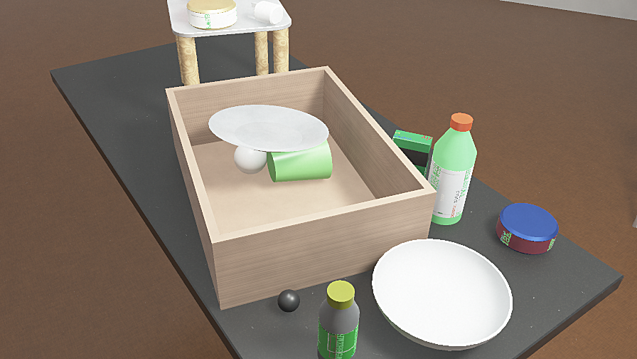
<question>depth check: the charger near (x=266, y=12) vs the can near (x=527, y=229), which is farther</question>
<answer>The charger.</answer>
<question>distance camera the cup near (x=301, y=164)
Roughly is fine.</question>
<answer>858 millimetres.</answer>
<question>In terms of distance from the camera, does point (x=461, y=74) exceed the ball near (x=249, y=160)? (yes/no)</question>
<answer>Yes.</answer>
